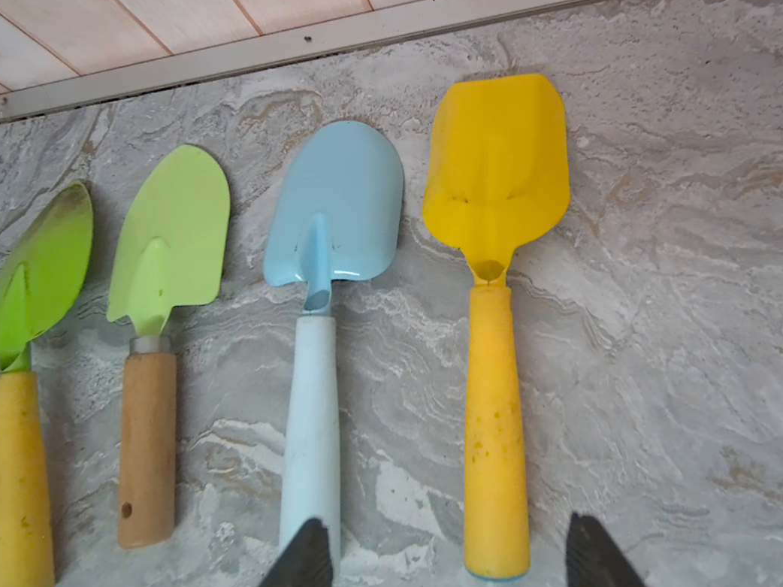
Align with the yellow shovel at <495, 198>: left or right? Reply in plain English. To center on the yellow shovel at <495, 198>, the arm must translate right.
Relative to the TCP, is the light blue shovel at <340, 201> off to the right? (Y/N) N
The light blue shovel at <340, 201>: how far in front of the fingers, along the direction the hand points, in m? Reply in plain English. Along the tool axis, the light blue shovel at <340, 201> sits beyond the tool tip by 0.162 m.
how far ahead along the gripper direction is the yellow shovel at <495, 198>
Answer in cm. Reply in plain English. Along the gripper's pointing direction, the yellow shovel at <495, 198> lies ahead of the fingertips by 13.4 cm.
